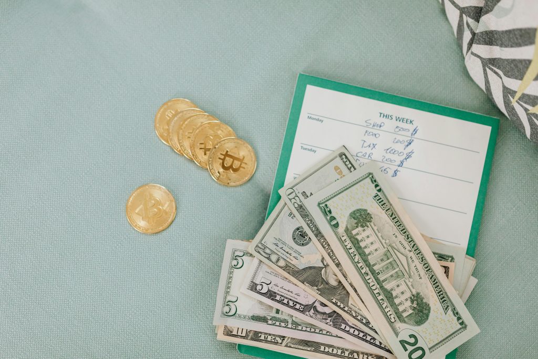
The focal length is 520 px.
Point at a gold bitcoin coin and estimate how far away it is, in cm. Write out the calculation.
Location: (151, 208)
Edges: (129, 223), (171, 194)
Apparent span = sqrt((171 - 129)^2 + (223 - 194)^2) = 51 px
Physical span: about 4.0 cm
Depth = focal length * physical span / apparent span = 520 * 4.0 / 51 = 40.8 cm
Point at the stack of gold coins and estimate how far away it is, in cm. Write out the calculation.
Location: (205, 141)
Edges: (159, 108), (251, 176)
Apparent span = sqrt((251 - 159)^2 + (176 - 108)^2) = 114 px
Physical span: about 9.1 cm
Depth = focal length * physical span / apparent span = 520 * 9.1 / 114 = 41.5 cm
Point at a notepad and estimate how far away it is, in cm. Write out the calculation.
Location: (399, 149)
Edges: (292, 106), (486, 187)
Apparent span = sqrt((486 - 292)^2 + (187 - 106)^2) = 210 px
Physical span: about 16.8 cm
Depth = focal length * physical span / apparent span = 520 * 16.8 / 210 = 41.6 cm
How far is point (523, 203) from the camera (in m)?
0.42
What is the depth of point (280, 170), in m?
0.42
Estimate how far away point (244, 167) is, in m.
0.41
